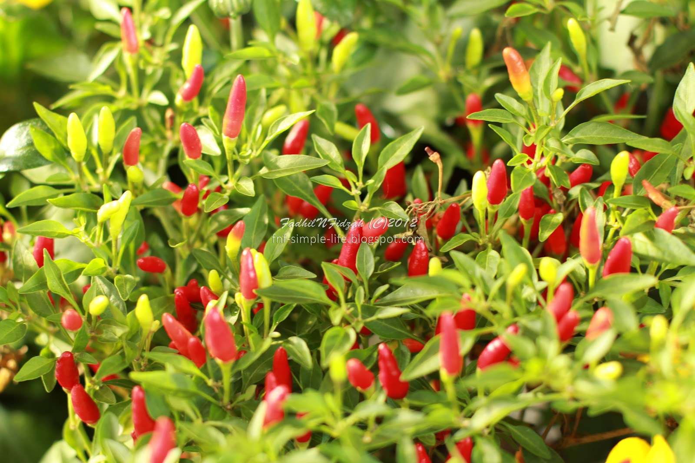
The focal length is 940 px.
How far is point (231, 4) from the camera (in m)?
0.476
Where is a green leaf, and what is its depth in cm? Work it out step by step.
Location: (600, 134)
Edge pixels: (565, 135), (646, 136)
Size in pixels = √((646 − 565)² + (136 − 135)²) = 81 px
Real size ≈ 3.4 cm
Distance from the camera = focal length × real size / size in pixels = 940 × 3.4 / 81 = 39.5 cm
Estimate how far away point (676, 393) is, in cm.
30.7
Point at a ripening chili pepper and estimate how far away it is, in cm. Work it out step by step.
Location: (235, 109)
Edge pixels: (229, 137), (241, 75)
Size in pixels = √((241 − 229)² + (137 − 75)²) = 63 px
Real size ≈ 2.7 cm
Distance from the camera = focal length × real size / size in pixels = 940 × 2.7 / 63 = 40.3 cm
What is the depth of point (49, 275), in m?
0.388
